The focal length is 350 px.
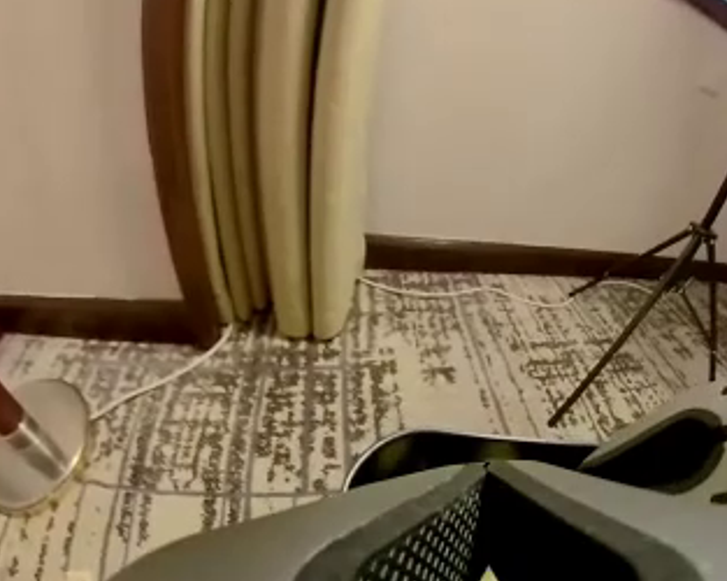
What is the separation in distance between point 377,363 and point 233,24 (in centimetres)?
65.9

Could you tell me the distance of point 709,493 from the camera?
0.08 meters

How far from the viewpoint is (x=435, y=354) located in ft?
2.50

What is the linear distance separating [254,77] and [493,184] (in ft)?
2.04

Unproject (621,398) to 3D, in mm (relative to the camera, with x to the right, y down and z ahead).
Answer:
(583, 264, 646)

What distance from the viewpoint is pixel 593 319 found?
861 mm

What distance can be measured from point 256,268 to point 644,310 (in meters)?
0.80

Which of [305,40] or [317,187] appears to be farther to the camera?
[317,187]

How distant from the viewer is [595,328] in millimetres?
833

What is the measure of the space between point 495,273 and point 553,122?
1.557 ft

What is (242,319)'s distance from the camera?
817 mm

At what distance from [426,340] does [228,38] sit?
69.1 centimetres

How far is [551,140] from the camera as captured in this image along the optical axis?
0.77 metres

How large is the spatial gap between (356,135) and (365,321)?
42.4 centimetres

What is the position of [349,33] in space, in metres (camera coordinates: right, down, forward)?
(-0.039, -0.349, 0.432)

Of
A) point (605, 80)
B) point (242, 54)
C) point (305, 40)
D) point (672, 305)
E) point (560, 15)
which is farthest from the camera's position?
point (672, 305)

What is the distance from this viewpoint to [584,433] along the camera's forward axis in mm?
590

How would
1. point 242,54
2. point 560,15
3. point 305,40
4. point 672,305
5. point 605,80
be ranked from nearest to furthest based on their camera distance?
1. point 305,40
2. point 242,54
3. point 560,15
4. point 605,80
5. point 672,305

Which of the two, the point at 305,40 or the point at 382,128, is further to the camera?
the point at 382,128

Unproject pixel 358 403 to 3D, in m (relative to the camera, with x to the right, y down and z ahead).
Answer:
(-0.015, 0.213, 0.667)

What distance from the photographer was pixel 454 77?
700mm

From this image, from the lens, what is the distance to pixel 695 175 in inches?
30.62

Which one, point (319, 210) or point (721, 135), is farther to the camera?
point (721, 135)
